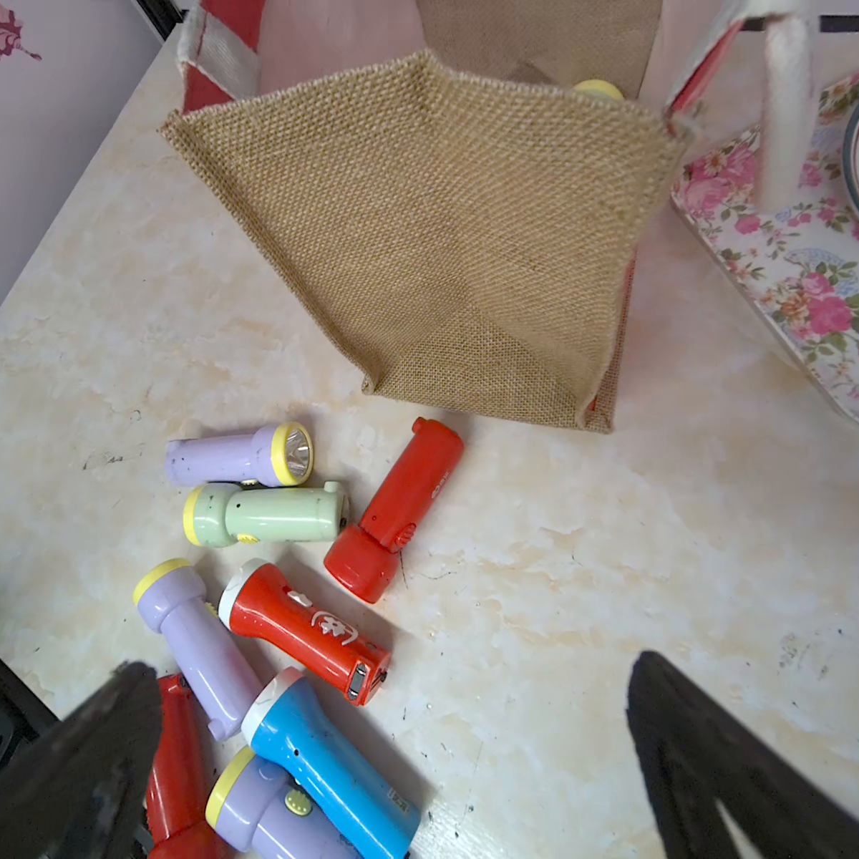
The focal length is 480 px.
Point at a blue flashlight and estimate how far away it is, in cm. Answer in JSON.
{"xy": [289, 731], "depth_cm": 29.5}
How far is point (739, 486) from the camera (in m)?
0.30
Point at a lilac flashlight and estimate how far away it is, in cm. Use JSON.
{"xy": [270, 457], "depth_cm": 35.7}
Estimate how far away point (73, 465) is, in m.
0.47
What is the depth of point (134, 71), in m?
0.70
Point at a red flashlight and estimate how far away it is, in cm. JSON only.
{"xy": [361, 562], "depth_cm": 31.5}
